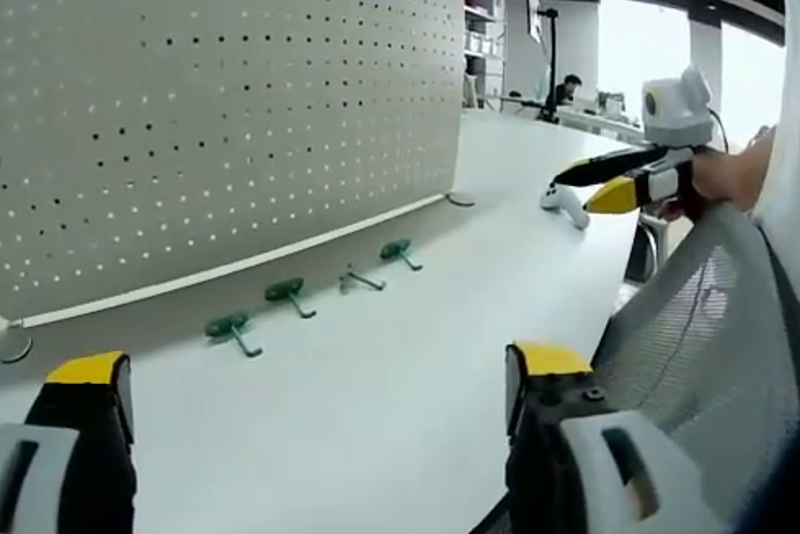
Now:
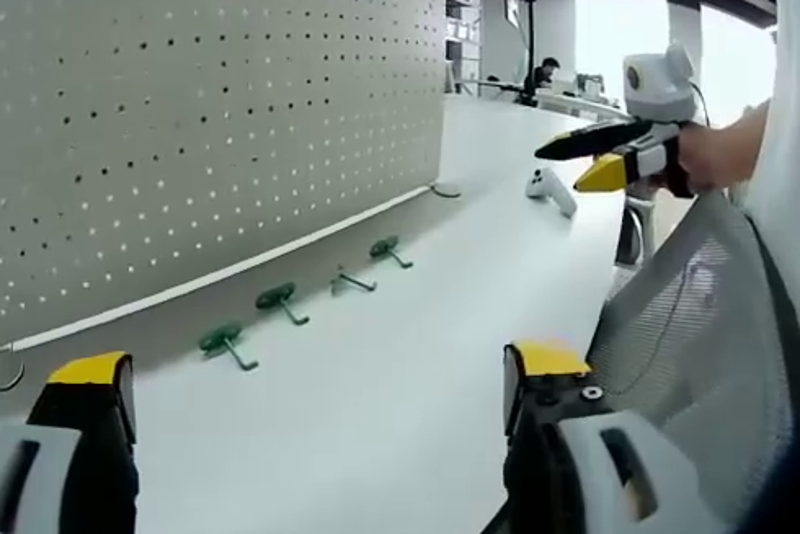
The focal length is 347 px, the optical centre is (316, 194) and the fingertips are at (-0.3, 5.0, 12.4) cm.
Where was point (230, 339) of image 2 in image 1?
[236, 327]
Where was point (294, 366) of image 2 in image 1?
[301, 358]
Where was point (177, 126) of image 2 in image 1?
[196, 121]
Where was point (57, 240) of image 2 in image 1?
[76, 222]
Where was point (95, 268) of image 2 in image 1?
[110, 252]
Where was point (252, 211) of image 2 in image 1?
[266, 207]
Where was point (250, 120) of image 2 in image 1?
[268, 118]
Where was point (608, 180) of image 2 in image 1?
[618, 201]
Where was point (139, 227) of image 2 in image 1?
[156, 215]
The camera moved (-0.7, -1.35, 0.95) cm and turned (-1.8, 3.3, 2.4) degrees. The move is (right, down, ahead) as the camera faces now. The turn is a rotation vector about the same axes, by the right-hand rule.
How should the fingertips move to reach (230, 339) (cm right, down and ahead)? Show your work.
Same point in image 1: (236, 327)
Lens distortion: too large to triangulate
Estimated depth ≈ 28.8 cm
Right of the camera ≈ -7.8 cm
Down from the camera ≈ 13.1 cm
From the fingertips = (right, down, depth) - fingertips = (-7.8, 13.1, 28.8) - (-0.3, 5.0, 12.4) = (-7.5, 8.1, 16.4) cm
Is that point where the fingertips would close? no
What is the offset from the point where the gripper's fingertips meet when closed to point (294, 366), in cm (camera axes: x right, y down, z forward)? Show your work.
Same point in image 1: (301, 358)
Lens distortion: too large to triangulate
Estimated depth ≈ 26.4 cm
Right of the camera ≈ -1.8 cm
Down from the camera ≈ 14.4 cm
From the fingertips = (right, down, depth) - fingertips = (-1.8, 14.4, 26.4) - (-0.3, 5.0, 12.4) = (-1.5, 9.4, 14.0) cm
Is that point where the fingertips would close? no
